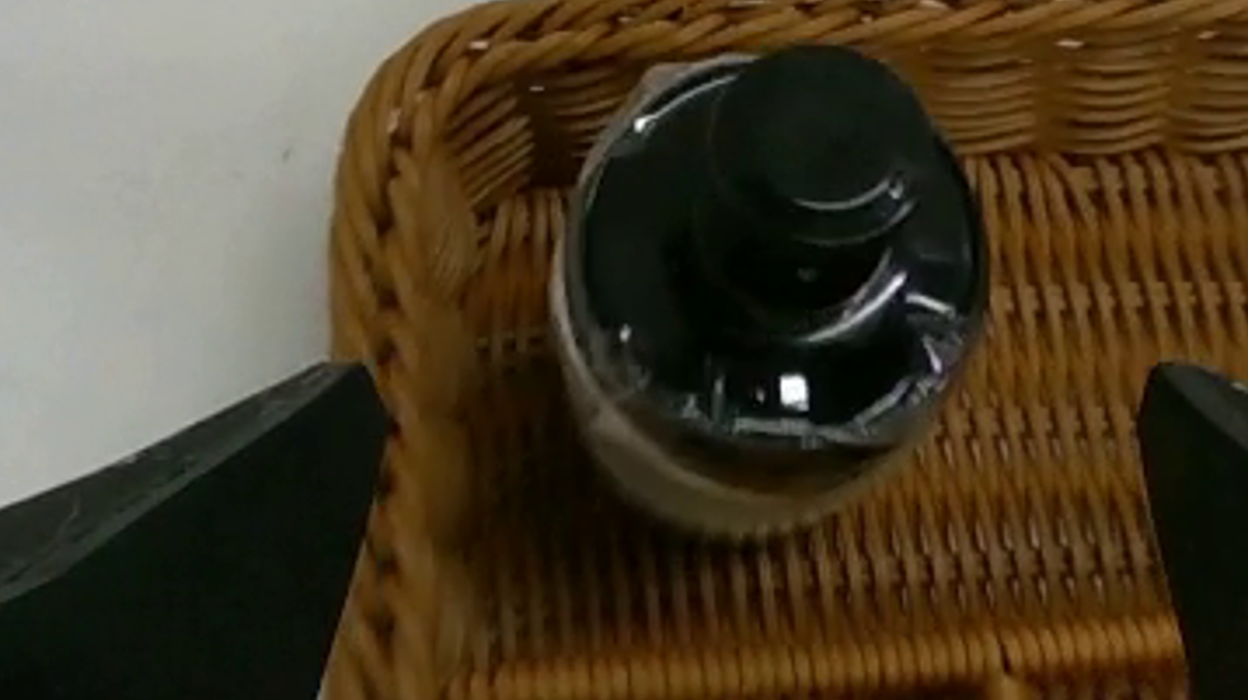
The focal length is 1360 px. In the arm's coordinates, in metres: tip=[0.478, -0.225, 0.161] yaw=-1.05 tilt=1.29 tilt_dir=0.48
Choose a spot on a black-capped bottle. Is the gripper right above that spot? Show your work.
Black-capped bottle: pixel (772, 252)
Where the gripper would land: (730, 463)
Error right in the picture ≈ 0.002 m
Error up in the picture ≈ 0.016 m
Picture right, in the arm's axes = (cos(yaw), sin(yaw)) = (cos(-1.05), sin(-1.05)) = (0.498, -0.867)
Picture up, in the arm's axes = (-sin(yaw), cos(yaw)) = (0.867, 0.498)
Move = error right · picture right + error up · picture up = 0.002 · (0.498, -0.867) + 0.016 · (0.867, 0.498) = (0.015, 0.006) m
New position = tip + move = (0.478, -0.225) + (0.015, 0.006) = (0.493, -0.219) m
Distance to move = √(0.015² + 0.006²) = 0.016 m
Lined up (within 0.02 m)? 0.016 < 0.02, so yes
